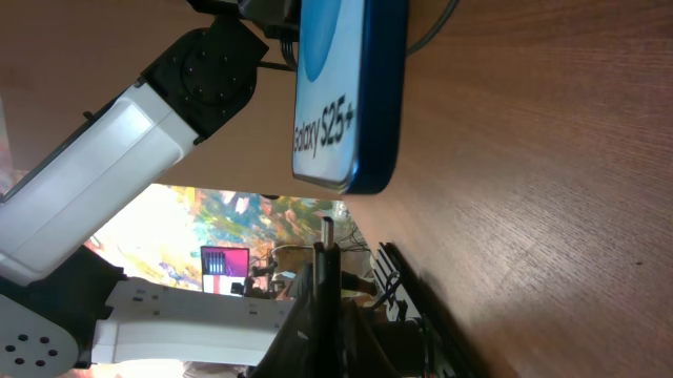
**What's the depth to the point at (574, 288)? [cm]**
25.6 centimeters

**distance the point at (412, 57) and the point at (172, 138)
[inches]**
16.9 inches

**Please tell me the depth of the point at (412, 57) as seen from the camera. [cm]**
55.4 centimeters

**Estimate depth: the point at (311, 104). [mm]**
89 millimeters

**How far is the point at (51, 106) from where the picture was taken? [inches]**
29.0 inches

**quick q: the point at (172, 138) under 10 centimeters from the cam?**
No

